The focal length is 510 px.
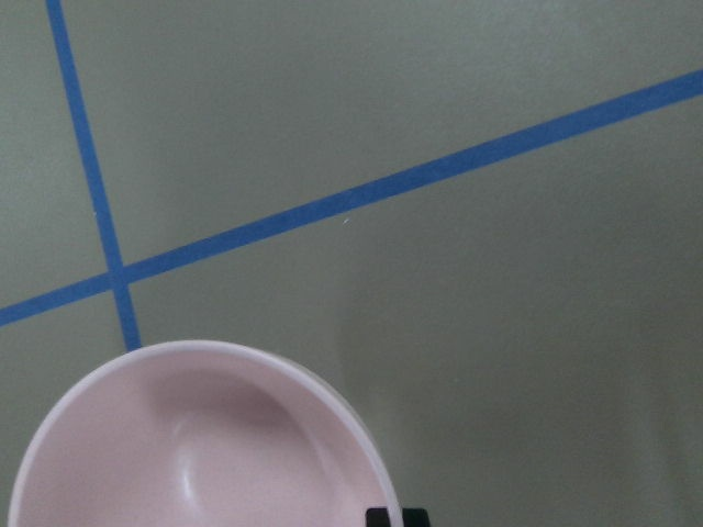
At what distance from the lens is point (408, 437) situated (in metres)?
0.228

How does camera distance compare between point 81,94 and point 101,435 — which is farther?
point 81,94

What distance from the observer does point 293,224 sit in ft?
0.805

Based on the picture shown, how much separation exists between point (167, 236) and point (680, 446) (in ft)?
0.823

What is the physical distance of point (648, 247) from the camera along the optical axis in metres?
0.209

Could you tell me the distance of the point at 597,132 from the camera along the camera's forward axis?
215mm

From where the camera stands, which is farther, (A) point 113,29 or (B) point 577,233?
(A) point 113,29

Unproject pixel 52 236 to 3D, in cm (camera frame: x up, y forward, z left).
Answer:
(1.4, 27.9, 16.5)

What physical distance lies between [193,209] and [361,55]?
0.113 meters

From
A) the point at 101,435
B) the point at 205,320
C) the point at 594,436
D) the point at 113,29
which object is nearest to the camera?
the point at 101,435

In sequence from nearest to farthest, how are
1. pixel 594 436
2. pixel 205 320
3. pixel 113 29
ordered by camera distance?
pixel 594 436, pixel 205 320, pixel 113 29

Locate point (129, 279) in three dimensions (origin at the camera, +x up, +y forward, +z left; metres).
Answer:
(-0.009, 0.266, 0.117)

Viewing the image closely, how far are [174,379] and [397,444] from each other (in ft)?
0.346

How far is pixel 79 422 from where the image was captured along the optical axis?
16.7 centimetres

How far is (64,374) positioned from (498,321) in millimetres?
228

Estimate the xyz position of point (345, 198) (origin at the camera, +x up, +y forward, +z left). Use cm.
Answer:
(3.0, 24.0, 0.3)

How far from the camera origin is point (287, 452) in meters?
0.196

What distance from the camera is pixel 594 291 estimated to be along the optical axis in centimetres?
21.3

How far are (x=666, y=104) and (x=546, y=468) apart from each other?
6.29 inches

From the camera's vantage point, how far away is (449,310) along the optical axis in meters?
0.226

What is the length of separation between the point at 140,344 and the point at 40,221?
9.3 centimetres

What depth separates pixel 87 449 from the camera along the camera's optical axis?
0.172 metres
